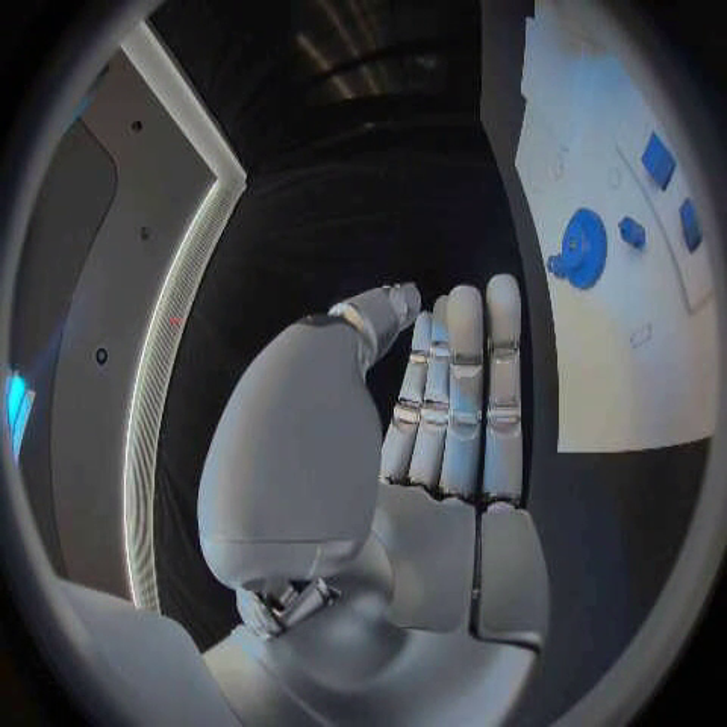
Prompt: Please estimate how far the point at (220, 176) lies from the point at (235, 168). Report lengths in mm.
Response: 122 millimeters

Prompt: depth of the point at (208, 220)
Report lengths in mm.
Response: 985 millimeters

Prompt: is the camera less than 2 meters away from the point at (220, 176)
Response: yes

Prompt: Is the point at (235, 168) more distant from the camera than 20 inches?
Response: yes

